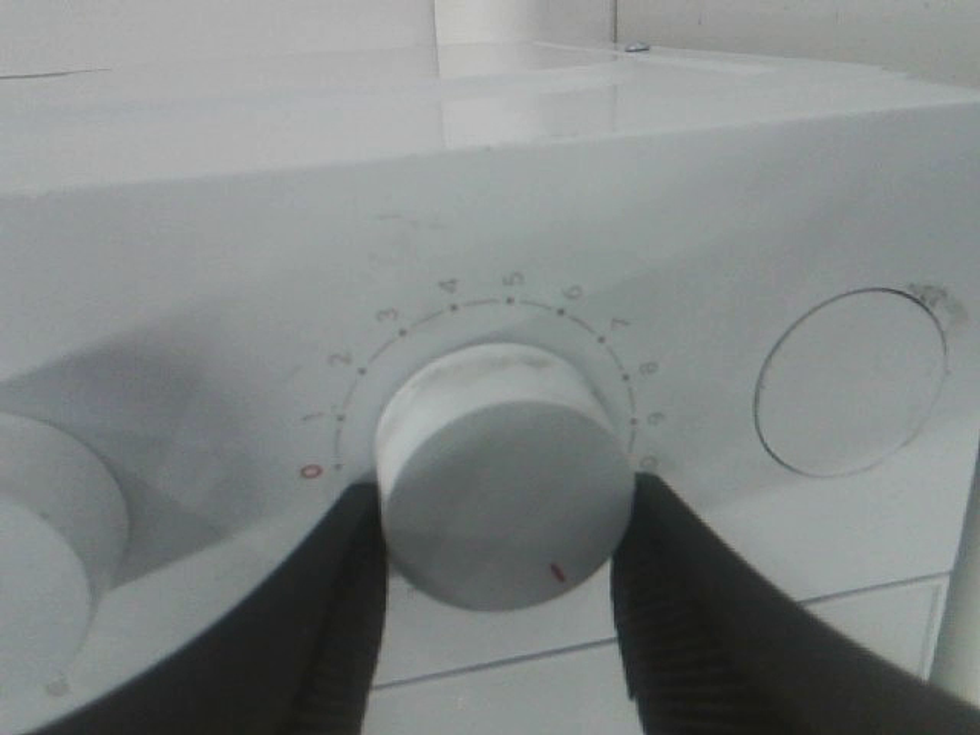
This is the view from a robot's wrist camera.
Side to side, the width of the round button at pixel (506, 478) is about 3 centimetres.
